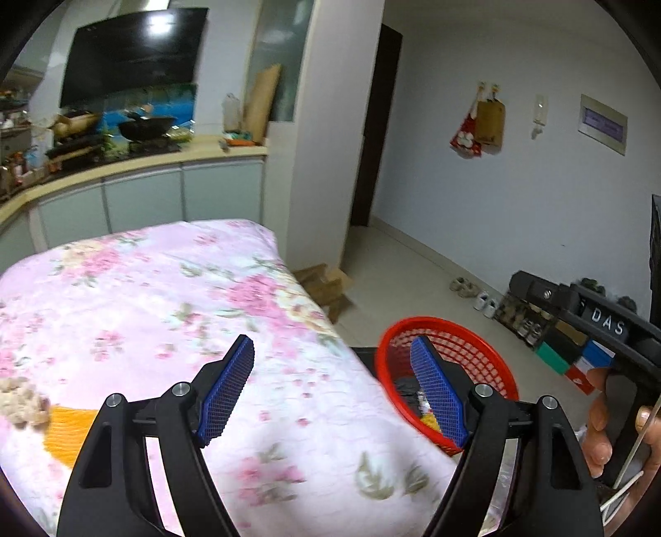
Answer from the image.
In the depth comparison of point (429, 445) and point (449, 386), the closer one is point (449, 386).
From the viewpoint of this photo, point (241, 241) is 17 inches away.
From the viewpoint of this photo, point (493, 277) is 64 inches away.
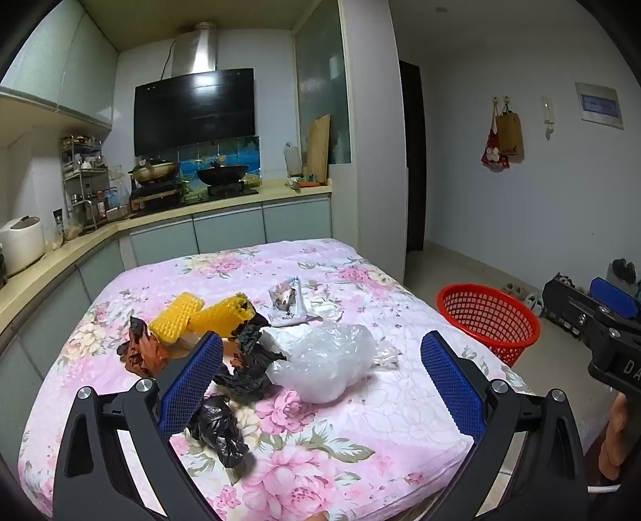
In the depth comparison of point (213, 121) and point (332, 394), the closer one is point (332, 394).
From the viewpoint of this photo, point (176, 132) is 48 inches away.
From the viewpoint of this photo, point (470, 239) is 78 inches away.
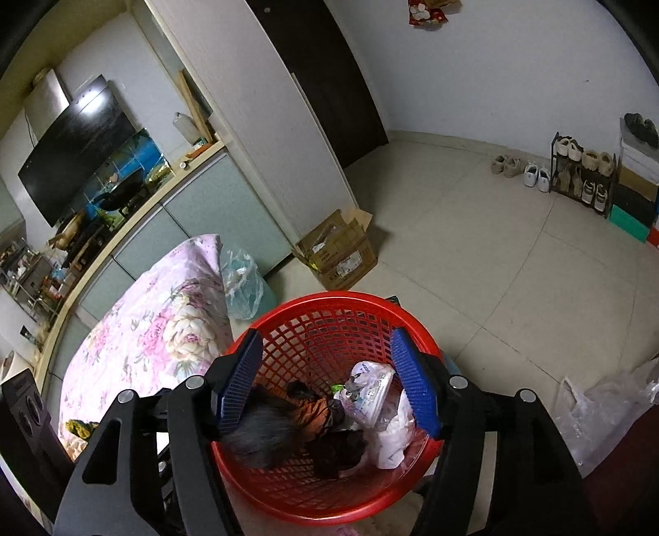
In the depth comparison of point (391, 94) and point (489, 86), the closer one is point (489, 86).
From the viewpoint of this photo, point (211, 155) is 37 inches away.
From the viewpoint of this photo, point (313, 243) is 43 inches away.
